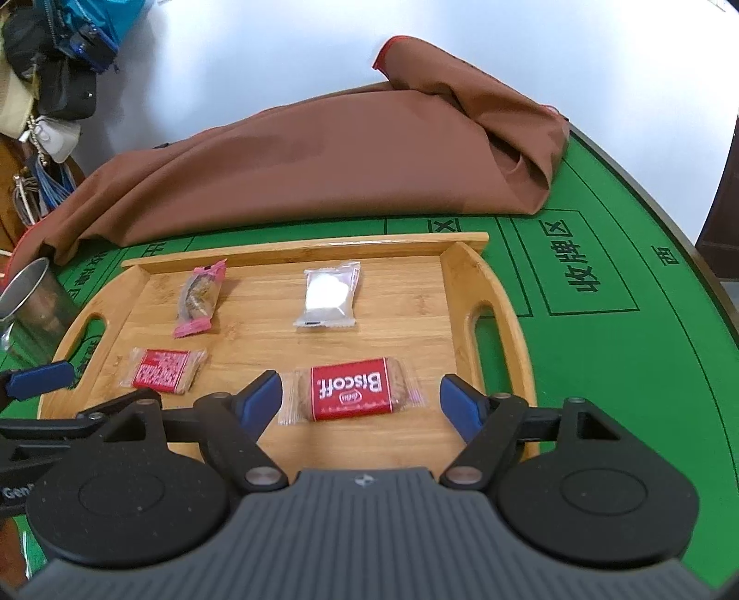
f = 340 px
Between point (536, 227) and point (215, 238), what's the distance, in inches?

13.8in

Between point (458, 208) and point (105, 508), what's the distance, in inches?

13.9in

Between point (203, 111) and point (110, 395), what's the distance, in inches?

32.5in

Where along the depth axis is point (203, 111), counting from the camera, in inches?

30.0in

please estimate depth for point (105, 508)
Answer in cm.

3.8cm

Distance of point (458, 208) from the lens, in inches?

13.2in

